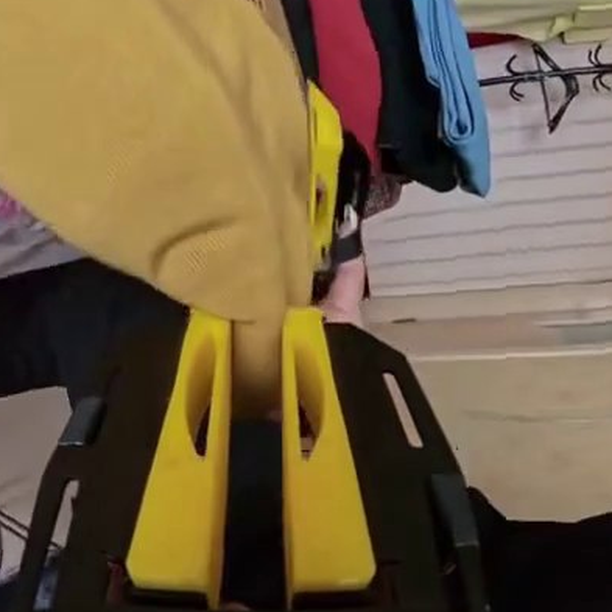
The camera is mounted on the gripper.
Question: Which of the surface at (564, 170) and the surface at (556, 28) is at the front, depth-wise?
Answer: the surface at (556, 28)

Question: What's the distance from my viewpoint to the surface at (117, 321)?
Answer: 15.0 in

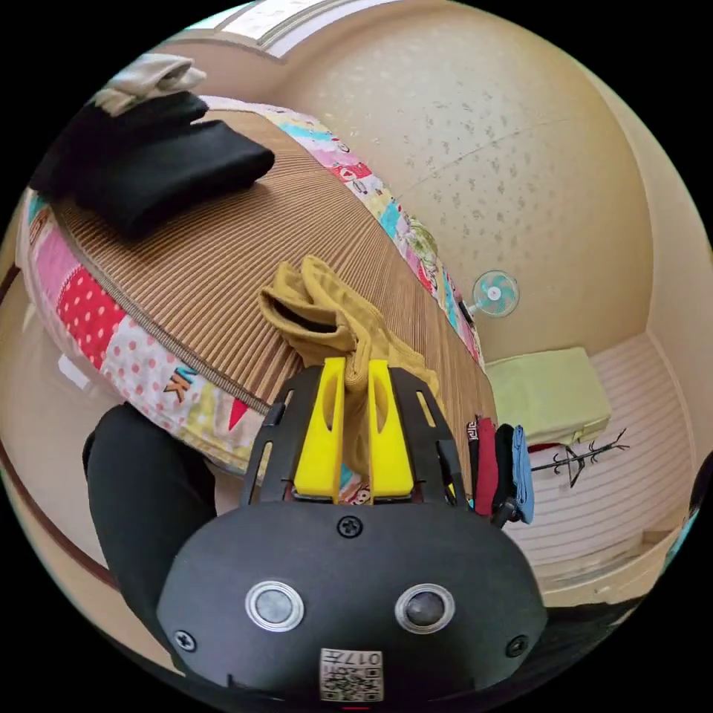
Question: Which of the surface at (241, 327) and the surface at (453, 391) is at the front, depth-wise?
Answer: the surface at (241, 327)

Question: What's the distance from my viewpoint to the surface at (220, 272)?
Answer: 8.6 in

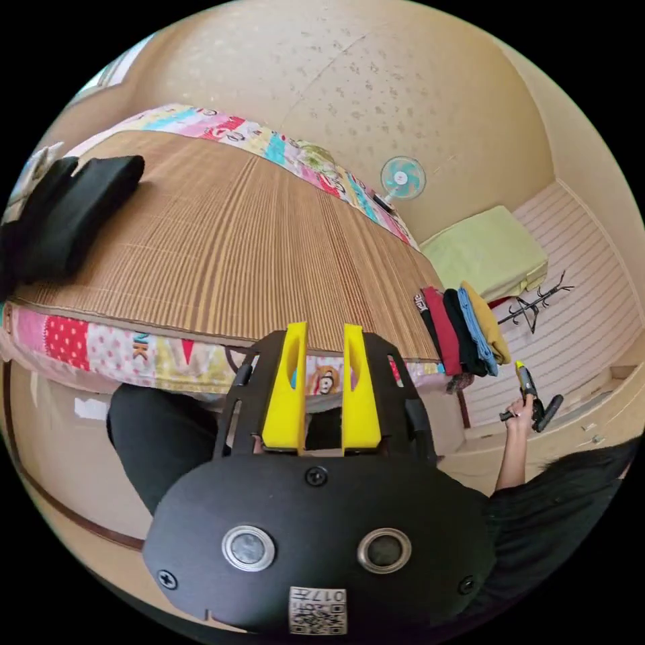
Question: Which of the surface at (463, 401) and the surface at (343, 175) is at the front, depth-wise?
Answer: the surface at (343, 175)

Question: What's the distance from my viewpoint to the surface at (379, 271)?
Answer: 26.7 in

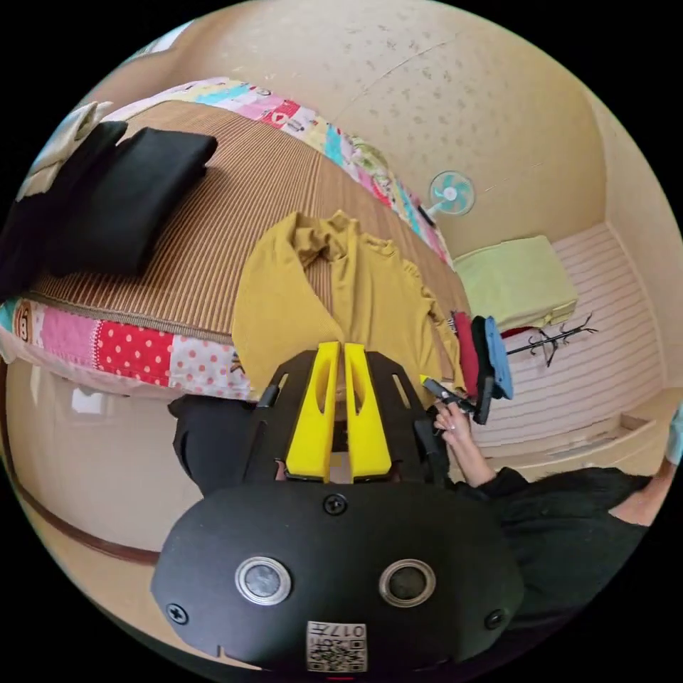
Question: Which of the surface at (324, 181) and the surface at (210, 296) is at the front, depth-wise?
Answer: the surface at (210, 296)

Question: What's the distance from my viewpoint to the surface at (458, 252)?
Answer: 79.3 in

